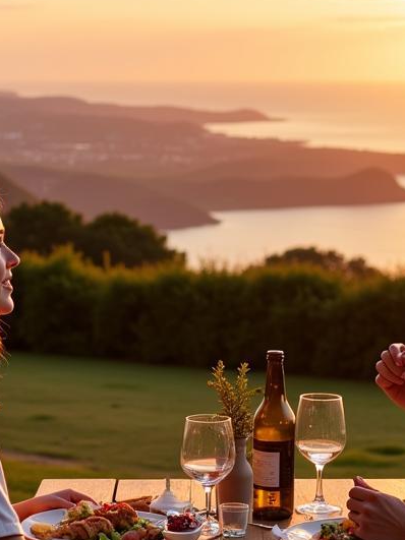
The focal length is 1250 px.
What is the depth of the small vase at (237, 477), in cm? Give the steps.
Edge pixels: (239, 438), (237, 502)
True size: about 16.4 cm
Size in the image = sqrt((239 - 237)^2 + (502 - 438)^2) = 64 px
Depth = focal length * true size / size in the image = 1250 * 16.4 / 64 = 320.3 cm
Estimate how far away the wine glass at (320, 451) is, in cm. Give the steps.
Edge pixels: (320, 393), (320, 517)
True size: about 31.2 cm
Size in the image = 517 - 393 = 124 px
Depth = focal length * true size / size in the image = 1250 * 31.2 / 124 = 314.5 cm
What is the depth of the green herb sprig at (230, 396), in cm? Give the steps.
Edge pixels: (217, 362), (251, 434)
True size: about 19.8 cm
Size in the image = sqrt((251 - 217)^2 + (434 - 362)^2) = 80 px
Depth = focal length * true size / size in the image = 1250 * 19.8 / 80 = 309.4 cm
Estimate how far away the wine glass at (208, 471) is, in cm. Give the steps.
Edge pixels: (224, 415), (206, 539)
True size: about 28.9 cm
Size in the image = sqrt((224 - 206)^2 + (539 - 415)^2) = 125 px
Depth = focal length * true size / size in the image = 1250 * 28.9 / 125 = 289.0 cm
